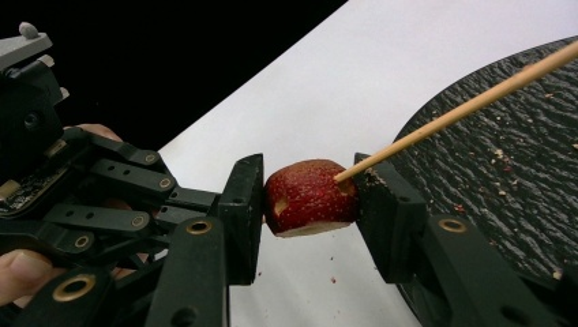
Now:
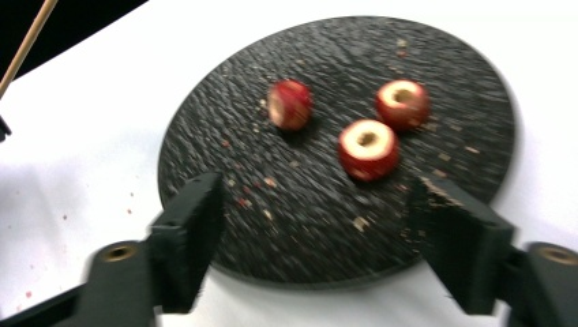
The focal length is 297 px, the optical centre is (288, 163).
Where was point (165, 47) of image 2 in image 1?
[331, 88]
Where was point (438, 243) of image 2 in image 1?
on the gripper
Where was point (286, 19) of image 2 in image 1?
[486, 43]
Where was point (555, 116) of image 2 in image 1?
out of view
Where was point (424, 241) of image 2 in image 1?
on the gripper
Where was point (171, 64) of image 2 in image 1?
[342, 106]
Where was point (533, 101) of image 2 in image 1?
out of view
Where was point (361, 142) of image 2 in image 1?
out of view
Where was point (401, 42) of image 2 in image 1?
out of view
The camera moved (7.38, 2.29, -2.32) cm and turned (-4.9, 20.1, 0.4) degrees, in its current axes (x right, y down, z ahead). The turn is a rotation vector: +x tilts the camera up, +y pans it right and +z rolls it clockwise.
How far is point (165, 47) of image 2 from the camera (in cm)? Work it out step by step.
Same point in image 1: (331, 88)
Lens distortion: small
With the camera's turn undone = (331, 88) rotated by (4.9, -20.1, -0.4) degrees = (225, 59)
Shift in x = 225 - 165 = 60 px
Pixels from centre = 225 - 288 = -63 px
Depth = (focal length * move right - pixels from centre * move ahead) / shift = (297 * 7.38 - (-63) * (-2.32)) / 60 = (2191.86 - 146.16) / 60 = 2045.7 / 60 = 34.1 cm
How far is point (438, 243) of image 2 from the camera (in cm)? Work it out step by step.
Same point in image 1: it moves with the camera, so can't triangulate
Depth: about 7.9 cm
